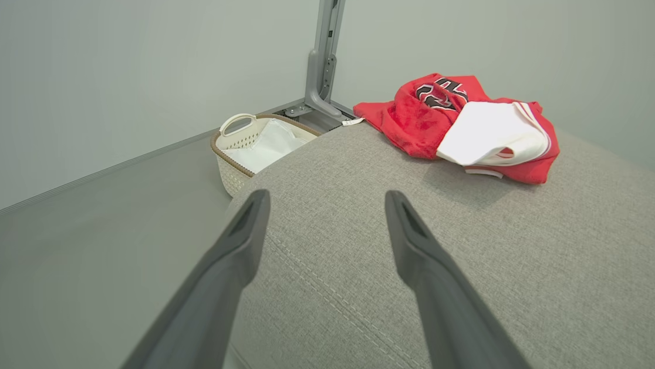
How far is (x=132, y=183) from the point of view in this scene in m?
0.627

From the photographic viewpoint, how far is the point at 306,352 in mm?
223

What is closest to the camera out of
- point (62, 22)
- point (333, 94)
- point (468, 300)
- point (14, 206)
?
point (468, 300)

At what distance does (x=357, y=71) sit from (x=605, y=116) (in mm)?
657

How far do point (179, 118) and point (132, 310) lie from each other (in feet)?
1.478

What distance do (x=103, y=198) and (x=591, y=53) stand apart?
1.076 metres

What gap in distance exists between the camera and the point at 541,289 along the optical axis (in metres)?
0.213

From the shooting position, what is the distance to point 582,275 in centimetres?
22.4

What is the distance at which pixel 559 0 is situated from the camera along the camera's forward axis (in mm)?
590

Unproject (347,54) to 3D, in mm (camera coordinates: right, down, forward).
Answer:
(66, -433, 957)

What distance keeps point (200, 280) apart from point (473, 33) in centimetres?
85.5

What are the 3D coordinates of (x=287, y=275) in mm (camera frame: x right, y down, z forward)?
(-31, 72, 224)

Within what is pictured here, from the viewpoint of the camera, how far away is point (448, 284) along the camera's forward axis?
0.069m

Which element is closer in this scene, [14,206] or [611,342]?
[611,342]

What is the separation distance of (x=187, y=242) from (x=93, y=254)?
0.514 feet

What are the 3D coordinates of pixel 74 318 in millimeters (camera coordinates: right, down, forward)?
(-376, 199, 398)

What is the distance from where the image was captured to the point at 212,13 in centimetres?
62.4

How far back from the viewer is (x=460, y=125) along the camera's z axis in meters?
0.285

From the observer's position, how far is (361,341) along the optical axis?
0.649 feet

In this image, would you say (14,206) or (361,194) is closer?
(361,194)

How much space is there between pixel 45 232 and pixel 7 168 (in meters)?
0.132

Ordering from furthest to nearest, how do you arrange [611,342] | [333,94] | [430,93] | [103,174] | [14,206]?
[333,94], [103,174], [14,206], [430,93], [611,342]

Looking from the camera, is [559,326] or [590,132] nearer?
[559,326]
